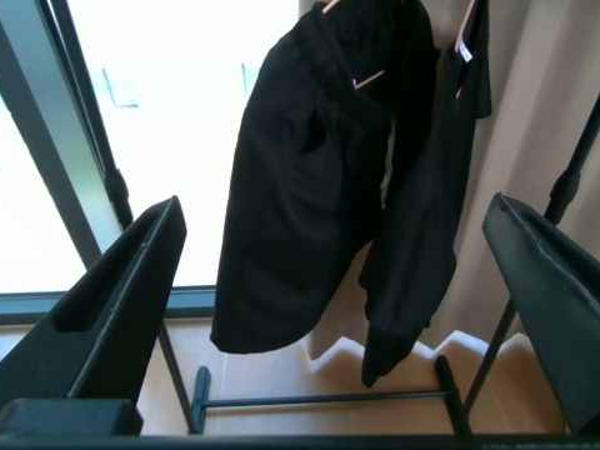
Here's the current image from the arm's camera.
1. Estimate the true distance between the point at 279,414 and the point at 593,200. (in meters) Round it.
1.0 m
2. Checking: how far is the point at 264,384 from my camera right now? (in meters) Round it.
1.3 m
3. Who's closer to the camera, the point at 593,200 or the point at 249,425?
the point at 593,200
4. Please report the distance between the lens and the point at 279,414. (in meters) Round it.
1.2 m
